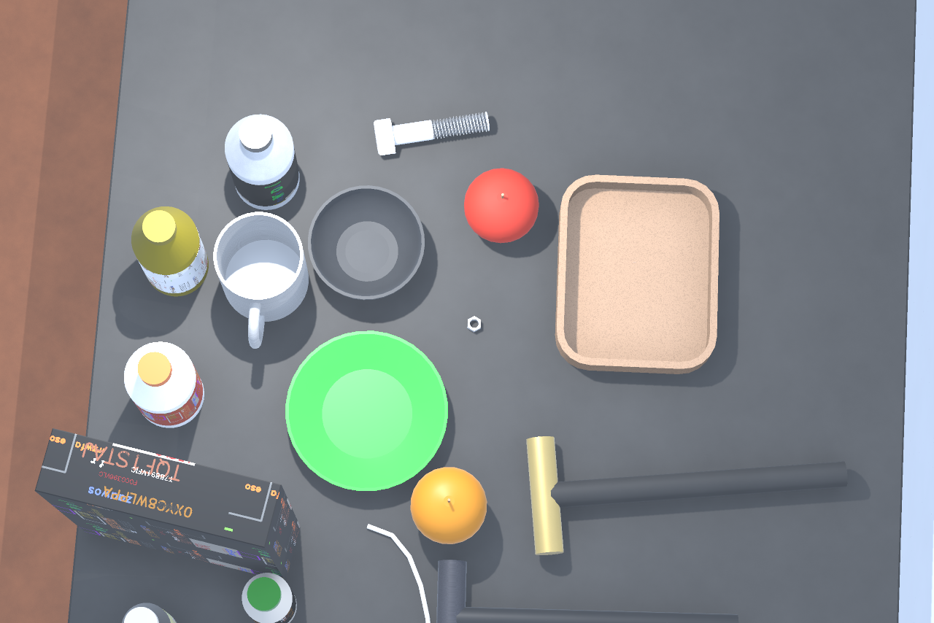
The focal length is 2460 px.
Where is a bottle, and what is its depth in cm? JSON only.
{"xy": [164, 384], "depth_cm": 224.3}
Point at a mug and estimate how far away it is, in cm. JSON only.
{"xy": [261, 269], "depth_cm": 239.1}
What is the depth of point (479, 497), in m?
2.299
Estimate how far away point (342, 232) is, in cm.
239.8
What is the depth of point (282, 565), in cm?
224.8
